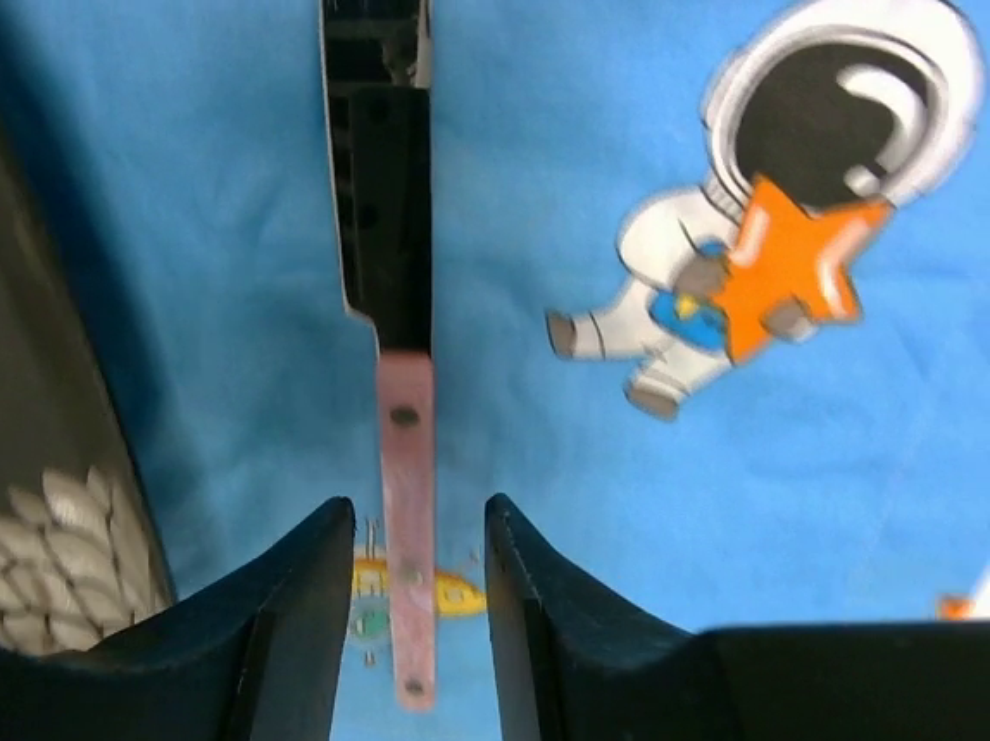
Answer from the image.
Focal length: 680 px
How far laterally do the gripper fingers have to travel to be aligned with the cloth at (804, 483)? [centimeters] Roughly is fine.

9 centimeters right.

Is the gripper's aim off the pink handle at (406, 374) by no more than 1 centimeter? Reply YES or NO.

NO.

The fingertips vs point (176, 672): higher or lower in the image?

Higher.

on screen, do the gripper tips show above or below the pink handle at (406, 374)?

Below.

